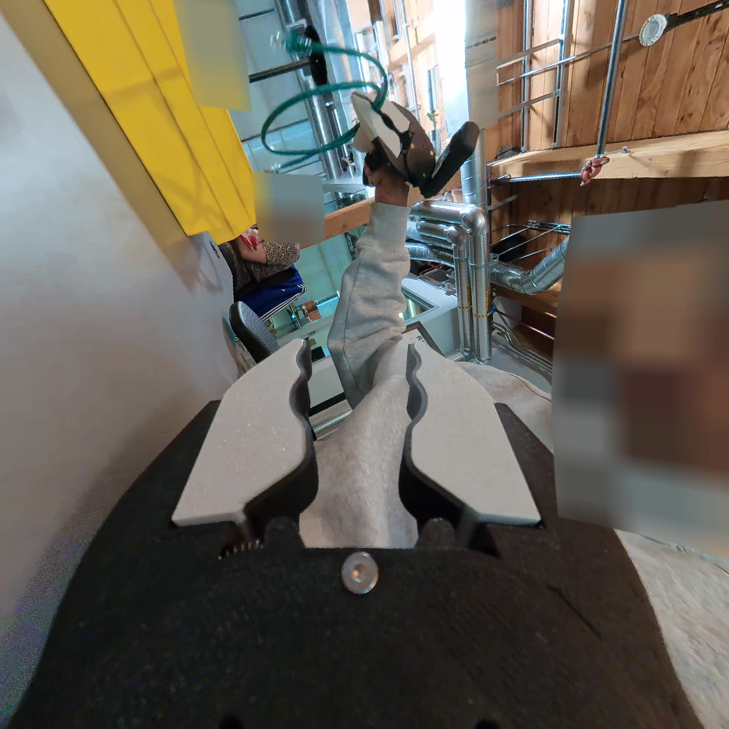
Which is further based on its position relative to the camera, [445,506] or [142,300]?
[142,300]

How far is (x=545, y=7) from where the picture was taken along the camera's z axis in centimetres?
227.8

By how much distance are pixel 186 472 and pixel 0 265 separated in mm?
91

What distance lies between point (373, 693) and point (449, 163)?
52.7 centimetres

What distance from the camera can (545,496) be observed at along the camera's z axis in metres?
0.07

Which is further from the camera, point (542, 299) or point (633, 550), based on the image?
point (542, 299)

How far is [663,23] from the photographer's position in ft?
5.37

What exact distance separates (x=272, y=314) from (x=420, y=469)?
89.40 inches

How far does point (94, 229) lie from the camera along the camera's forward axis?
0.16 meters

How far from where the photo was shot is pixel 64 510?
7.7 cm

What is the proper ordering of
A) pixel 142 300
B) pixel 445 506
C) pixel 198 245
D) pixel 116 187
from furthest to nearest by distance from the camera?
1. pixel 198 245
2. pixel 116 187
3. pixel 142 300
4. pixel 445 506

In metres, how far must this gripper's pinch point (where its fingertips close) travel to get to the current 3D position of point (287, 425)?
0.07

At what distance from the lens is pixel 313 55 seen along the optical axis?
2550 mm

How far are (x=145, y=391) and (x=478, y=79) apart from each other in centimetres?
305.4

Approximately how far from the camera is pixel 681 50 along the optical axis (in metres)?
1.76

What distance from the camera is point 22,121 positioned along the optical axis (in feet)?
0.46

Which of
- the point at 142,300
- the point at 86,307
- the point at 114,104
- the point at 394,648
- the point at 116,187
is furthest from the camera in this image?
the point at 114,104

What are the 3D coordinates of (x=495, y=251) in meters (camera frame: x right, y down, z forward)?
(1.387, -1.194, 3.243)

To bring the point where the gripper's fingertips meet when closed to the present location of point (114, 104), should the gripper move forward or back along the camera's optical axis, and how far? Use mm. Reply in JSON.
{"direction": "forward", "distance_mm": 145}

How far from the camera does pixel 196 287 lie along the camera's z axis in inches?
11.80

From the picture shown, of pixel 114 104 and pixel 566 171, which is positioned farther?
pixel 566 171

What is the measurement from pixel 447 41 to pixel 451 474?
10.438 feet

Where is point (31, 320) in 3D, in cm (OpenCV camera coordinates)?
(-10.3, -1.4, 9.4)

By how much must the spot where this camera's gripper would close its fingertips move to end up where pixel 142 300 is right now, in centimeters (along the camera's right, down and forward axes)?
(-12.5, -2.7, 3.0)

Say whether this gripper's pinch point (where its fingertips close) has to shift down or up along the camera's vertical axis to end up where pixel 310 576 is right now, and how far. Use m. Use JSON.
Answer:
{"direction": "down", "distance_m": 0.044}

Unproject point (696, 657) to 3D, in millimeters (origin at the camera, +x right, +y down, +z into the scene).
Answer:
(206, 181, 190)

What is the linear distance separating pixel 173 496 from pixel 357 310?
0.51m
